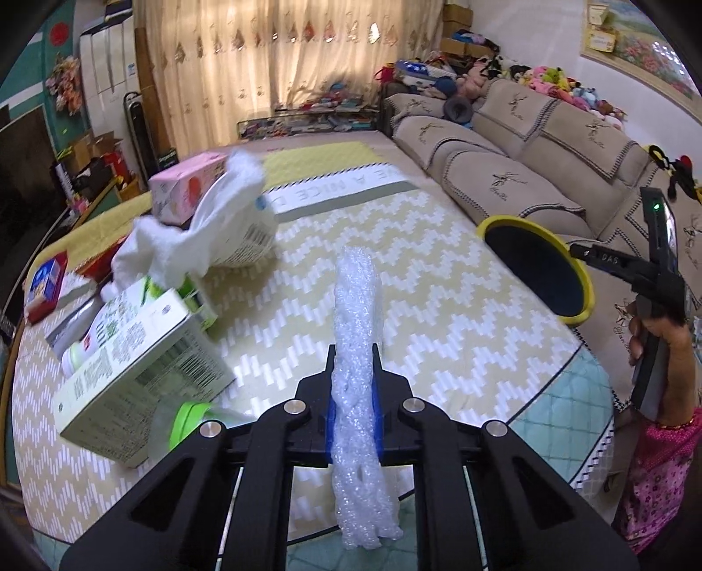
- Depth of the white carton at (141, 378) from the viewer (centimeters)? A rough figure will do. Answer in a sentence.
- The estimated depth of the white carton at (141, 378) from the camera is 10 cm.
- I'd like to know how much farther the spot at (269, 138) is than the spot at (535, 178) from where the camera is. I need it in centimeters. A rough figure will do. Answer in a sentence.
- The spot at (269, 138) is more remote from the camera than the spot at (535, 178) by 100 cm.
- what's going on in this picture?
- a black gripper is holding a piece of bubble wrap over a table with a patterned cloth, with boxes and a plastic bag on the left and a sofa covered in soft toys behind.
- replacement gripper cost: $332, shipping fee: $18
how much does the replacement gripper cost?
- $332
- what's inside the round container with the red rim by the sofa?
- the rim is actually yellow, and the inside just looks dark.
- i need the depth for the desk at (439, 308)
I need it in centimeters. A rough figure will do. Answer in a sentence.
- The range from the camera to the desk at (439, 308) is 22 cm.
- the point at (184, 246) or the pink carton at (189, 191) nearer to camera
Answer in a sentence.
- Between the point at (184, 246) and the pink carton at (189, 191), the lens is nearest to the point at (184, 246).
